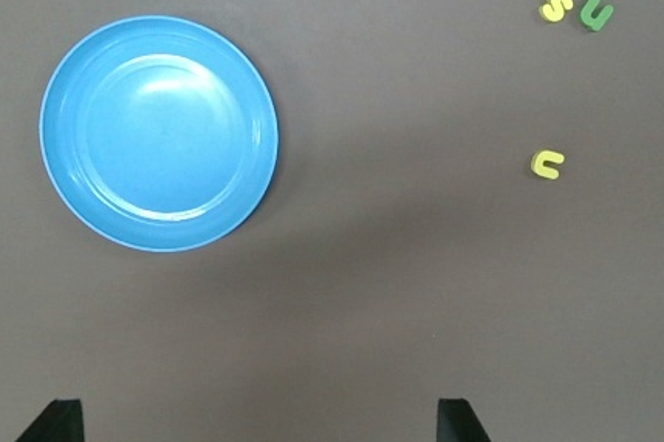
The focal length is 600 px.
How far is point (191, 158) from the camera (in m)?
0.519
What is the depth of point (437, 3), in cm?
50.2
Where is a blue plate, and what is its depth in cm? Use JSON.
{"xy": [160, 125], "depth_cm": 51.4}
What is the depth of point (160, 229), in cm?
52.7
